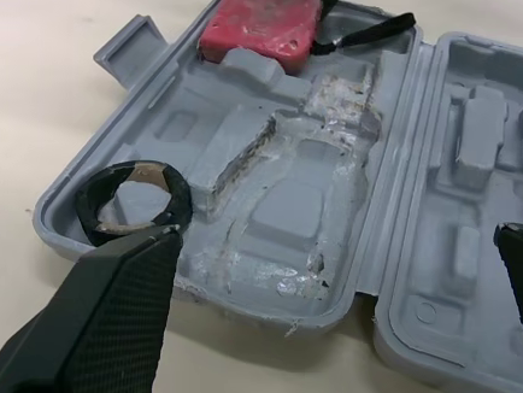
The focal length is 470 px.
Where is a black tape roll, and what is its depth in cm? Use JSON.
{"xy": [100, 188], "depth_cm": 18.9}
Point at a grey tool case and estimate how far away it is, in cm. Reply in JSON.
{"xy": [365, 175], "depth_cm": 20.2}
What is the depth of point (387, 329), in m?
0.152
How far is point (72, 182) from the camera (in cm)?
18.5
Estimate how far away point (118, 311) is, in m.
0.070
